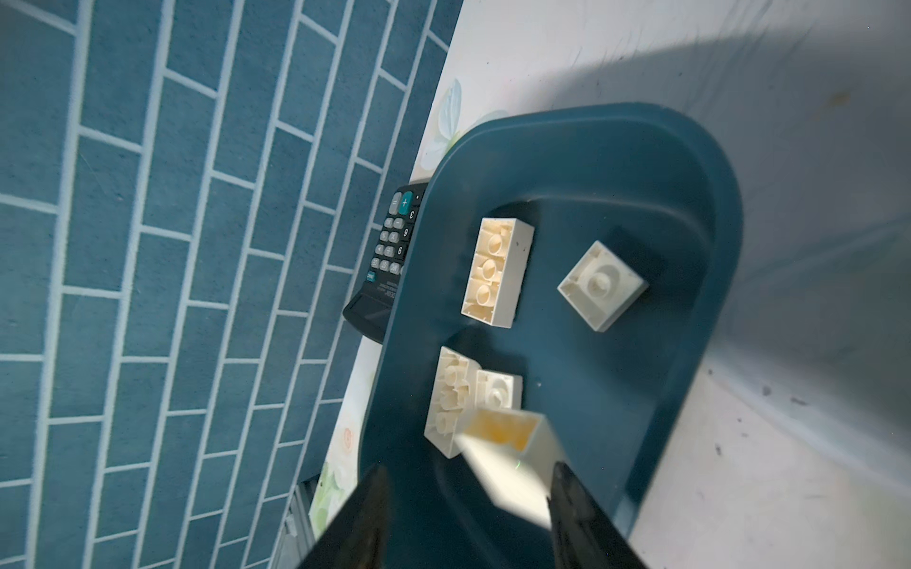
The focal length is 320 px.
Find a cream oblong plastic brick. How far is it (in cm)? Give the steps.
Pixel: (504, 235)
Edge pixels: (472, 264), (523, 276)
Size in pixels = sqrt((523 - 472)^2 + (276 - 264)^2) = 52 px
Physical size ≈ 3.5 cm
Depth = focal length * physical size / size in pixels = 320 * 3.5 / 52 = 21.5 cm
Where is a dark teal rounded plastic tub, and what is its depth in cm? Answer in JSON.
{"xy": [621, 174], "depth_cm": 15.1}
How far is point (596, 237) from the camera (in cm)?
17.9
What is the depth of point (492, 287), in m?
0.207
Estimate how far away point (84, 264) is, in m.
0.266
